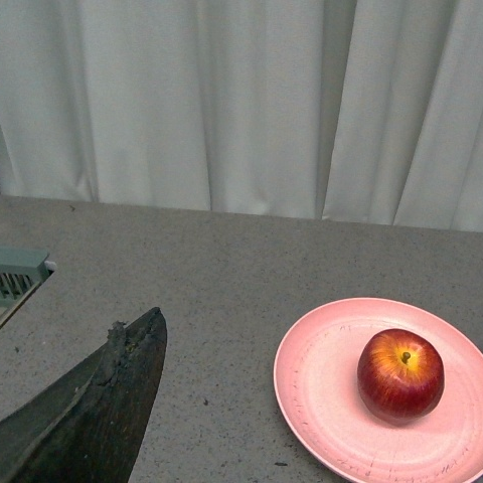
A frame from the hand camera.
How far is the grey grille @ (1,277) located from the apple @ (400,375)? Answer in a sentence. A straight line from the grey grille to the apple would be 0.582 m long.
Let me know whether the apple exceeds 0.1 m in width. No
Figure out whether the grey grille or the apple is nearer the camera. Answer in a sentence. Of the apple and the grey grille, the lower depth value goes to the apple.
